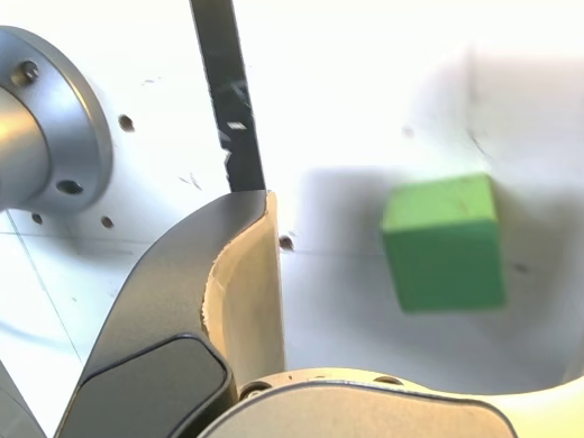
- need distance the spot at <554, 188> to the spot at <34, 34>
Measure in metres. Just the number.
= 0.251
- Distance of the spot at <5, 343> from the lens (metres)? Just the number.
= 0.377
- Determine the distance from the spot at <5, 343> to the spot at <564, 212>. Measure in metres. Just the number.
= 0.434
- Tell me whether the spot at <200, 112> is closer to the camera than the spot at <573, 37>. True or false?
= false
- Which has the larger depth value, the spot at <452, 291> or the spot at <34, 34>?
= spot at <34, 34>
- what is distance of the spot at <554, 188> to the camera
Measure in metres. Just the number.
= 0.180
